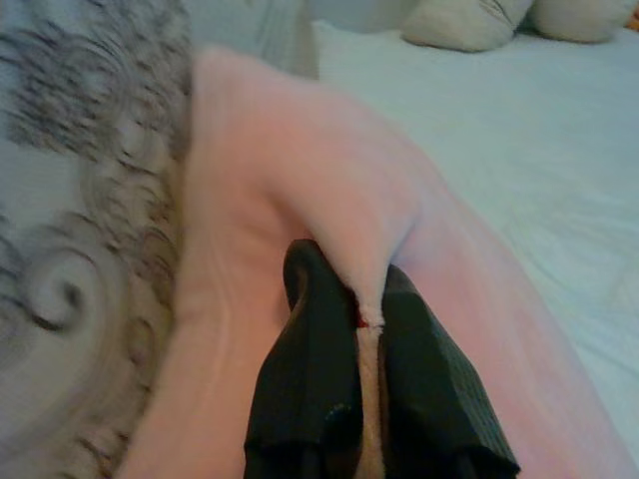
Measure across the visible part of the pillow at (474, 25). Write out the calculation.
Physical span ≈ 25.8 cm
Edges: (402, 25), (516, 25)
Span in pixels = 516 - 402 = 114 px
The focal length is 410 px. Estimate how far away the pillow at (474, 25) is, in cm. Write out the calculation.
Depth = focal length * physical span / span in pixels = 410 * 25.8 / 114 = 92.8 cm
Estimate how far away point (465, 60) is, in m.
0.867
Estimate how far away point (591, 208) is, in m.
0.479
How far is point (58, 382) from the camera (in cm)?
11.0
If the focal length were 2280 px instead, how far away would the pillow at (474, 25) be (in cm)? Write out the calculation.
Depth = focal length * physical span / span in pixels = 2280 * 25.8 / 114 = 516.0 cm
